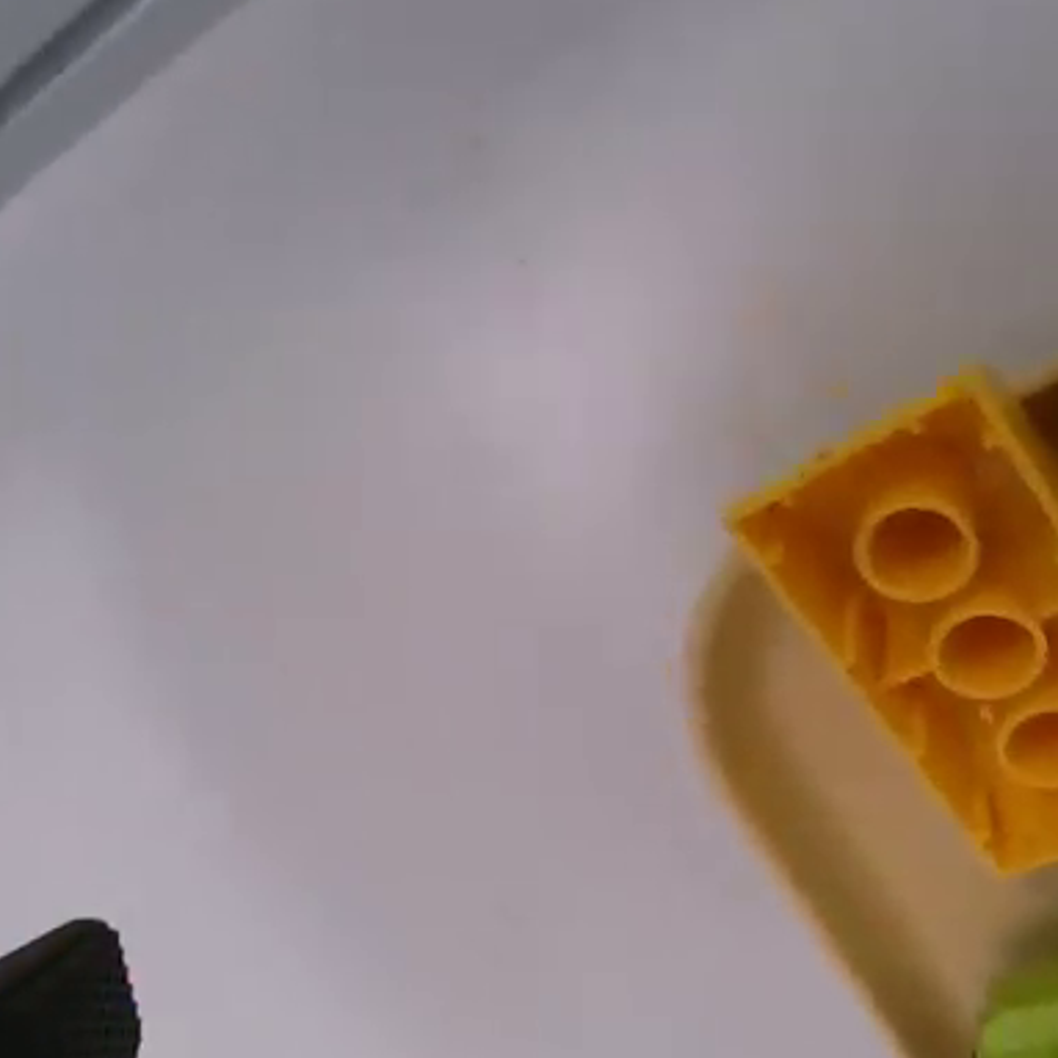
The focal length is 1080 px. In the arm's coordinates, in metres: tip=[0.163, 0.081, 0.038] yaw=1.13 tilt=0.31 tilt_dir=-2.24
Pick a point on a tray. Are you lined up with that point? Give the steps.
Tray: pixel (785, 736)
Going straight down, the gripper lands at: (796, 648)
Offset right in the picture ≈ -0.001 m
Offset up in the picture ≈ -0.015 m
Picture right, in the arm's axes = (cos(yaw), sin(yaw)) = (cos(1.13), sin(1.13)) = (0.427, 0.904)
Picture up, in the arm's axes = (-sin(yaw), cos(yaw)) = (-0.904, 0.427)
Move = offset right · picture right + offset up · picture up = -0.001 · (0.427, 0.904) + (-0.015) · (-0.904, 0.427) = (0.013, -0.007) m
Goal = tip + move = (0.163, 0.081) + (0.013, -0.007) = (0.176, 0.074) m
Distance to move = √(0.013² + (-0.007)²) = 0.015 m
Lined up (within 0.02 m)? 0.015 < 0.02, so yes
